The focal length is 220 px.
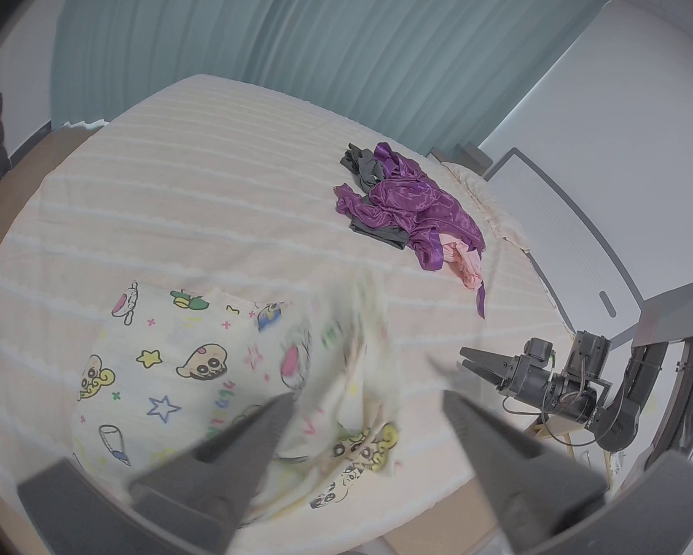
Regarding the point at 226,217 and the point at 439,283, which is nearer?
the point at 226,217

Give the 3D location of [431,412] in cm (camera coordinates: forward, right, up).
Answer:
(26.7, 11.9, -19.4)

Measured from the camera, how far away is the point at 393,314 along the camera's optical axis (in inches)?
13.93

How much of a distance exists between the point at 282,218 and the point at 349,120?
95.8 centimetres

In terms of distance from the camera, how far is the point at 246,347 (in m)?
0.21

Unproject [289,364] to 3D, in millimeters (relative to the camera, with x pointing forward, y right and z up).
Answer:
(210, -59, -87)

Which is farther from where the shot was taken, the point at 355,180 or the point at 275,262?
the point at 355,180

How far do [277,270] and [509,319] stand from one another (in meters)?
0.63

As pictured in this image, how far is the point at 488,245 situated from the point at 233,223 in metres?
0.89

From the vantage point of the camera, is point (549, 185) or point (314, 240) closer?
point (314, 240)

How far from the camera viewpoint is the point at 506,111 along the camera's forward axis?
1233mm

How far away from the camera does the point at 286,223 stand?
37.1 centimetres

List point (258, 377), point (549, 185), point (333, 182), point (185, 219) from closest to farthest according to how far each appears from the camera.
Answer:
point (258, 377) → point (185, 219) → point (333, 182) → point (549, 185)

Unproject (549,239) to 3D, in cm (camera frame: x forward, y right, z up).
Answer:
(101.6, 125.2, 25.2)

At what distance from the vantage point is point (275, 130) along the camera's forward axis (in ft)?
1.91

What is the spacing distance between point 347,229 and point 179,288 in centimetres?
30.9

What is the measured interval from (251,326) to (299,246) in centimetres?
16.6

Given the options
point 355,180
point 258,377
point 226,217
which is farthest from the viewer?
point 355,180

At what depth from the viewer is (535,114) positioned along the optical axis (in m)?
1.04

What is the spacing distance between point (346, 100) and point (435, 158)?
858 millimetres

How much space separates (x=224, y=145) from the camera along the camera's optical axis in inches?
17.09

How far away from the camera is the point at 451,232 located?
499 mm

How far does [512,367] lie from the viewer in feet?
0.72
